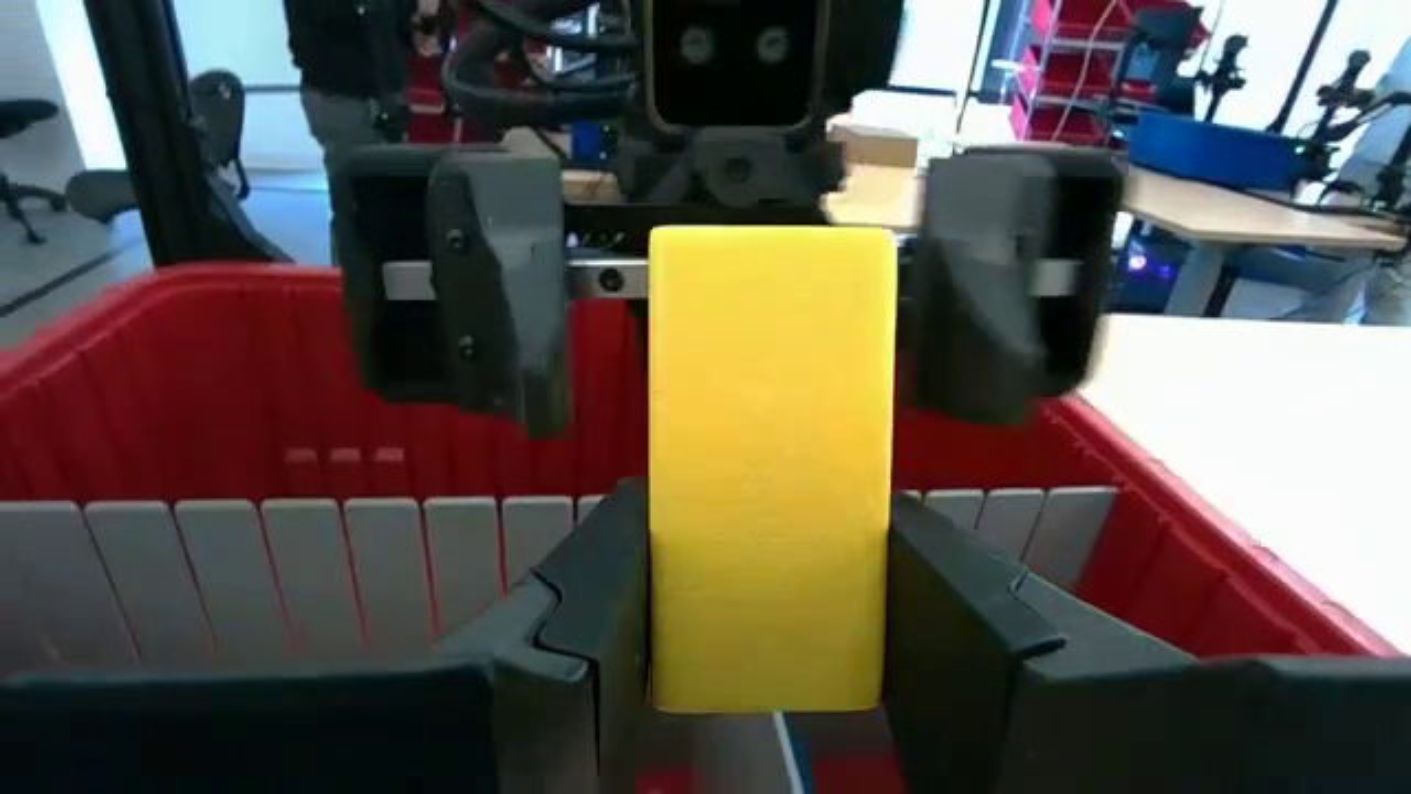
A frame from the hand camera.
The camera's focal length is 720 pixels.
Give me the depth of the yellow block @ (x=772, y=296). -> 0.086m
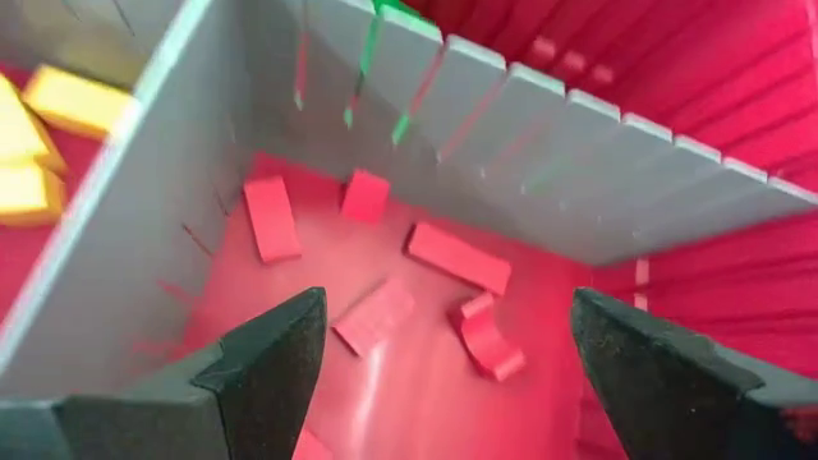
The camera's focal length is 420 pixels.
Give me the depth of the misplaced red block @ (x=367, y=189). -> 0.333m
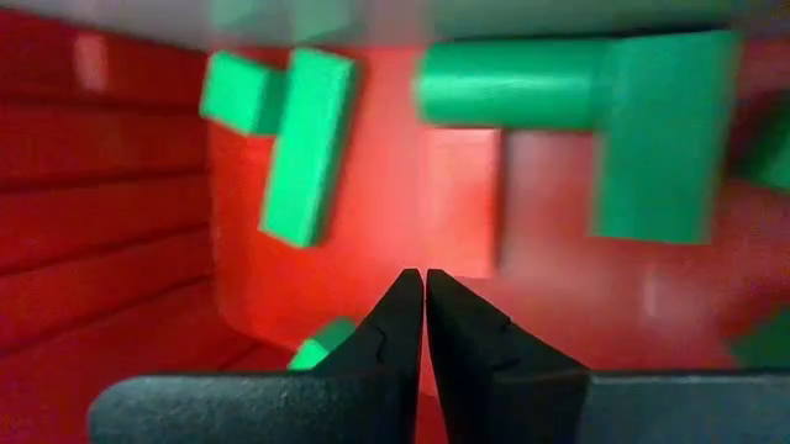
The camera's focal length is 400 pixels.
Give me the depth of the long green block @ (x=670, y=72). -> 0.119m
